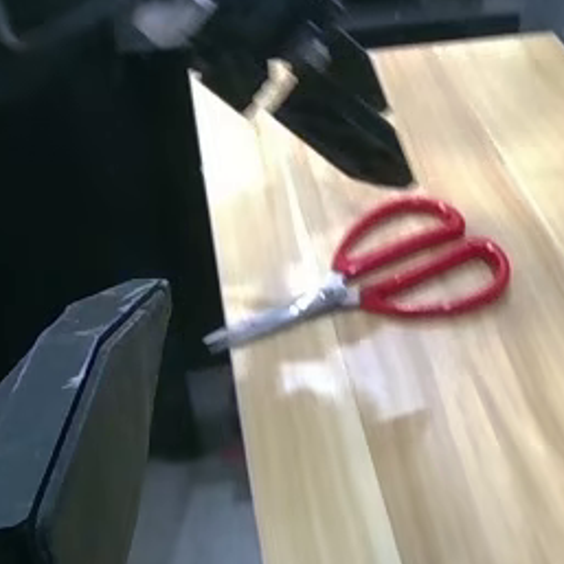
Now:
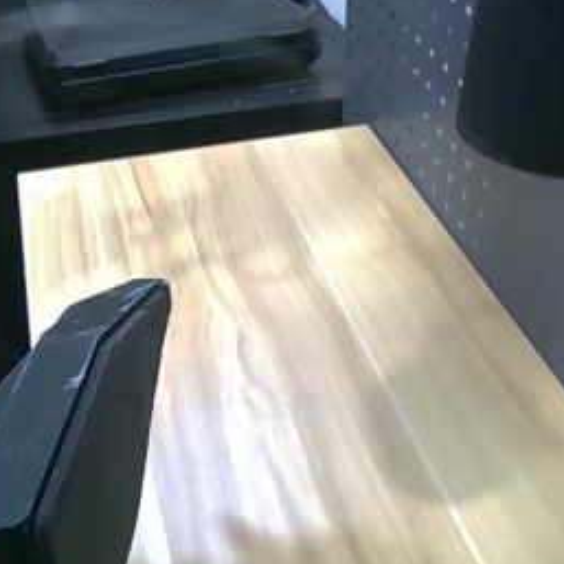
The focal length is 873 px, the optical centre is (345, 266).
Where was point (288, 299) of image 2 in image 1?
[483, 209]
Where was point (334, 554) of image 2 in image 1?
[552, 479]
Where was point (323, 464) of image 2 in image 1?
[534, 383]
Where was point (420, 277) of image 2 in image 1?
out of view
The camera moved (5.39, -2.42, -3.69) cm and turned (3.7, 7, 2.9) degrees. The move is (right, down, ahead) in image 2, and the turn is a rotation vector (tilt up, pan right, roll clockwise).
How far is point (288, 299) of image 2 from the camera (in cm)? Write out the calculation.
Same point in image 1: (483, 209)
Lens distortion: small
Without the rotation = (483, 209) rotated by (-3.7, -7, -2.9) degrees = (373, 262)
Parallax in x = 373 - 288 = 85 px
Pixels from centre = 373 - 345 = 28 px
Depth = (focal length * move right - pixels from centre * move ahead) / parallax = (873 * 5.39 - 28 * (-3.69)) / 85 = (4705.47 - (-103.32)) / 85 = 4808.79 / 85 = 56.6 cm
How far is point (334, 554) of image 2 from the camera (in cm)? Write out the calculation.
Same point in image 1: (552, 479)
Lens distortion: small
Without the rotation = (552, 479) rotated by (-3.7, -7, -2.9) degrees = (456, 526)
Parallax in x = 456 - 334 = 122 px
Pixels from centre = 456 - 345 = 111 px
Depth = (focal length * move right - pixels from centre * move ahead) / parallax = (873 * 5.39 - 111 * (-3.69)) / 122 = (4705.47 - (-409.59)) / 122 = 5115.06 / 122 = 41.9 cm
